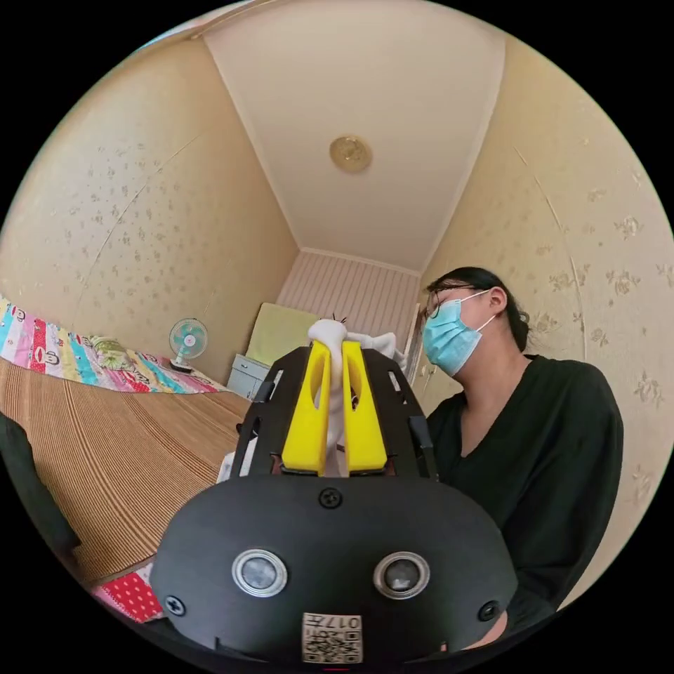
Which of point (338, 245) or point (212, 475) is the shorter distance from the camera?
point (212, 475)

What distance is there between point (410, 258) and point (241, 182), in feet? Leave out the unit.
9.2

In this picture, how far from the camera is point (241, 182), in feet? Leave out the unit.
6.0

Give the depth of point (370, 319) relative to the camera. Use feet. Leave out the unit.
11.2

